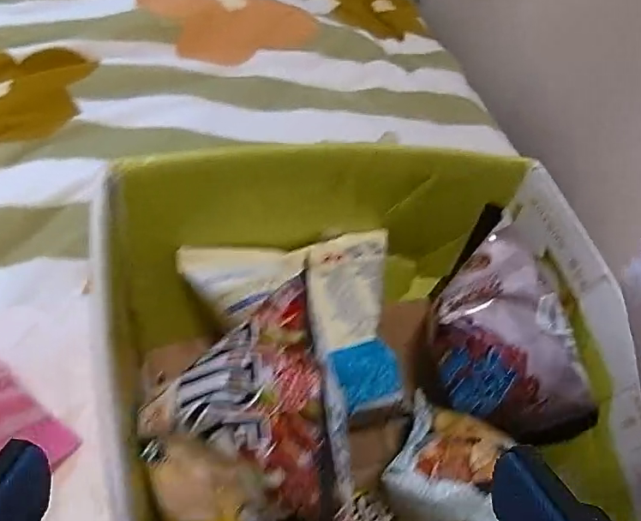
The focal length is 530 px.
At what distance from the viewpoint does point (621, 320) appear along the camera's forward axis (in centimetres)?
25.2

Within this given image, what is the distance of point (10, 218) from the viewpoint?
0.498 meters

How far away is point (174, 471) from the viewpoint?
18.8 centimetres

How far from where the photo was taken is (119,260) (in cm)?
22.2

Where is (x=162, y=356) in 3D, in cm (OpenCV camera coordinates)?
(-9.0, 5.5, 29.0)

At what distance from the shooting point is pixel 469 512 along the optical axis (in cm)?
20.7

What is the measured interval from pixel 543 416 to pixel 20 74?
0.725 metres

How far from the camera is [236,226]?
265mm

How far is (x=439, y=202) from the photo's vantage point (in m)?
0.310

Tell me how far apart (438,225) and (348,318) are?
0.354ft

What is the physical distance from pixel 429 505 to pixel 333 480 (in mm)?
67

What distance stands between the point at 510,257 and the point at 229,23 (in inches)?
27.06

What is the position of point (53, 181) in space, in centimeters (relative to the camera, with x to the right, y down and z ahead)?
(-29.9, -9.5, 54.0)

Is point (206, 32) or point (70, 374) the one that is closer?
point (70, 374)

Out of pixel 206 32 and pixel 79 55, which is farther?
pixel 206 32

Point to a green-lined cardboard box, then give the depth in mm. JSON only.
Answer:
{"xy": [317, 185], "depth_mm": 270}

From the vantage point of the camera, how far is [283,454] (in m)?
0.165
